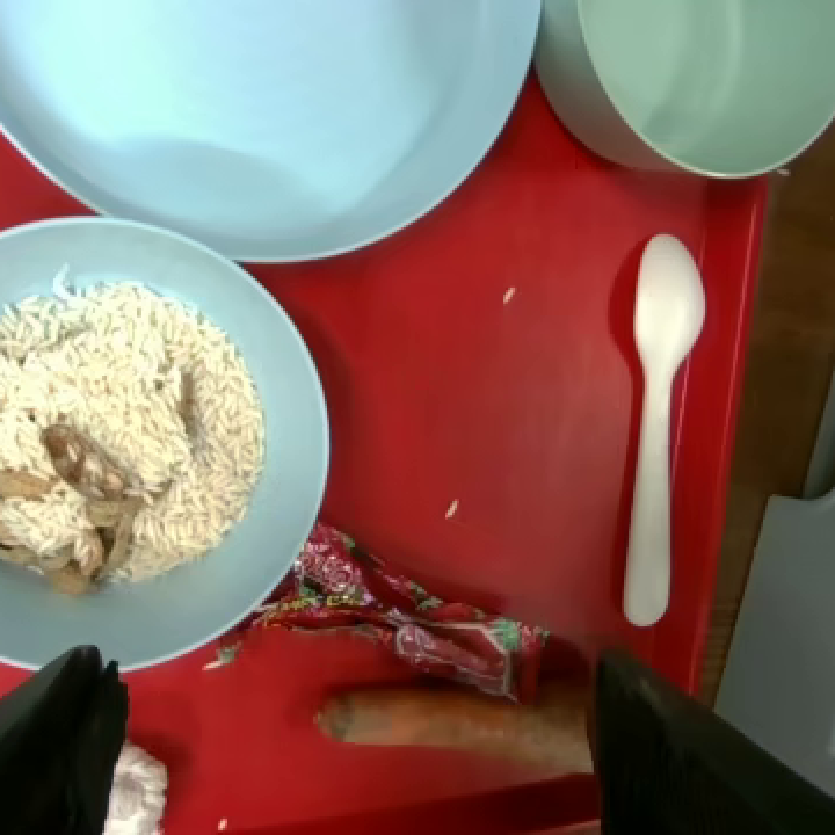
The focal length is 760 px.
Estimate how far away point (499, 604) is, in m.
0.294
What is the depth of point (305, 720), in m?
0.275
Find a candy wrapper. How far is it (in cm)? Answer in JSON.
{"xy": [342, 592], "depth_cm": 26.5}
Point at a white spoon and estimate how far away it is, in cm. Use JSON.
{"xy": [671, 293], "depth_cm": 29.2}
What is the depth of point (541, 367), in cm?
28.6
